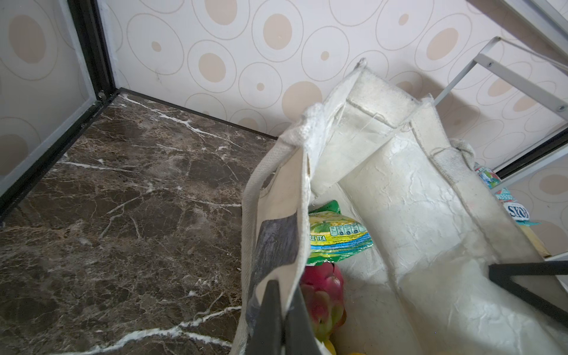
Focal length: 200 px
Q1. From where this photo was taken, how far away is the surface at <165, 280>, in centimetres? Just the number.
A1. 26.4

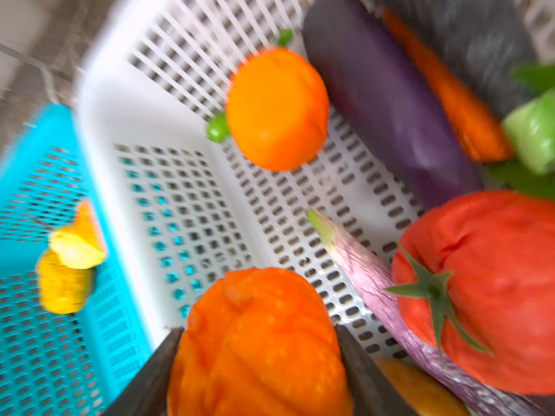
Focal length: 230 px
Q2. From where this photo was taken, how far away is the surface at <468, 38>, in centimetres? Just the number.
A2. 11.7

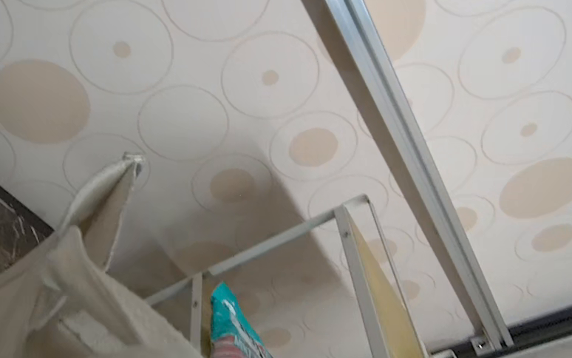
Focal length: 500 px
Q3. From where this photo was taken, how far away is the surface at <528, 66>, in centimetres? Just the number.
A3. 57.2

